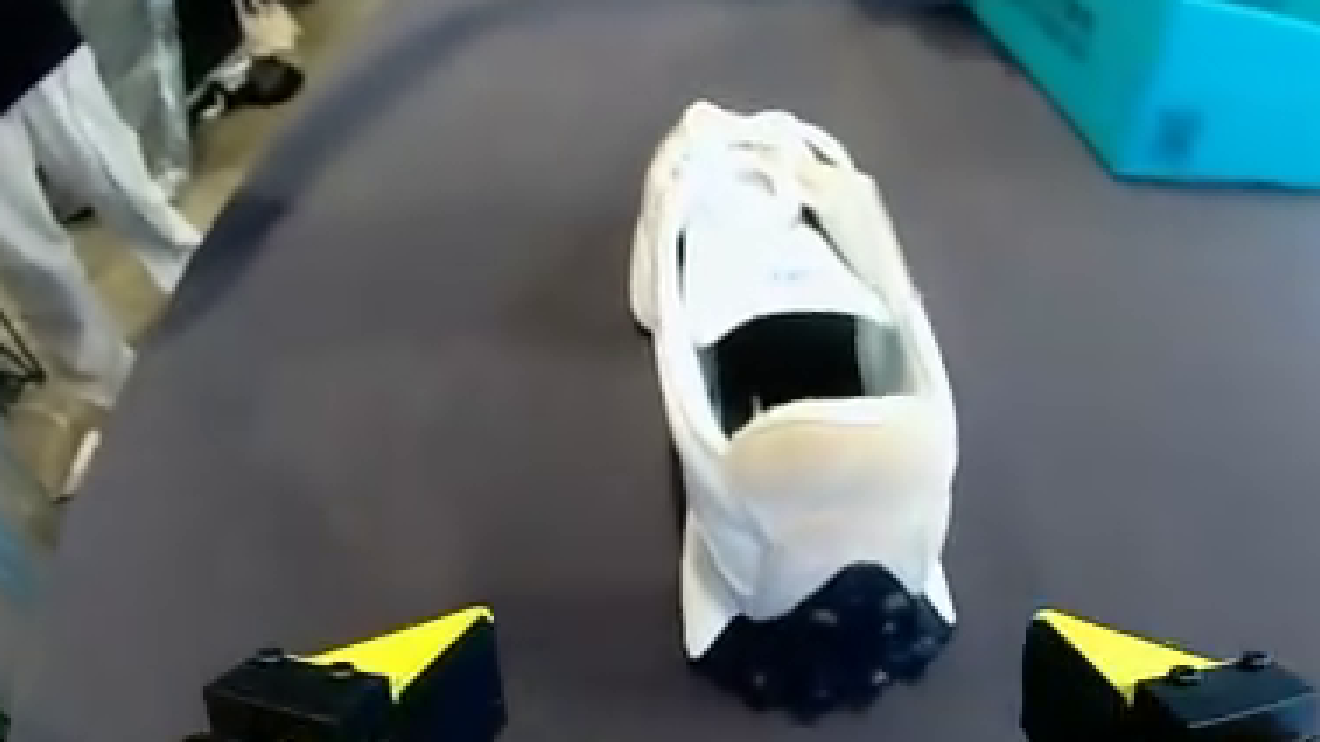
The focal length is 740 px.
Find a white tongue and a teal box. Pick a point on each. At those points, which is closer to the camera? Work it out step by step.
White tongue: at (754, 267), depth ≈ 24.1 cm
Teal box: at (1202, 64), depth ≈ 39.3 cm
Compare the depths: 24.1 < 39.3
Closer to the camera: white tongue
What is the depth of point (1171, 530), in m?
0.276
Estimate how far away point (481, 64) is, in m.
0.567
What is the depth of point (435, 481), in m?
0.288
